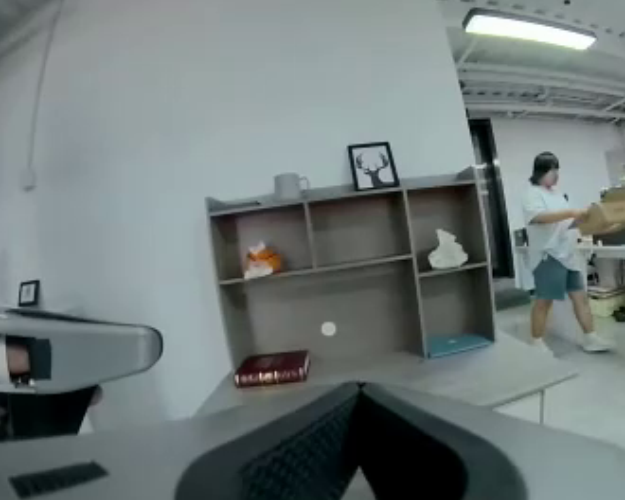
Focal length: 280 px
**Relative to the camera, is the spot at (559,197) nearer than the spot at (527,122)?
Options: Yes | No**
Yes

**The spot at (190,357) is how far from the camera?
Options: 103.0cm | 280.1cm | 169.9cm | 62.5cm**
103.0cm

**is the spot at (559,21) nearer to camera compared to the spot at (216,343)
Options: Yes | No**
No

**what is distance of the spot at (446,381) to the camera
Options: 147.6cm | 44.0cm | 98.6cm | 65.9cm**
65.9cm

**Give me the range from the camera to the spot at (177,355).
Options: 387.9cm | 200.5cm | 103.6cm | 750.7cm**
103.6cm

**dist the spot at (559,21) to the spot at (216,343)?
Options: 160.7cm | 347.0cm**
347.0cm

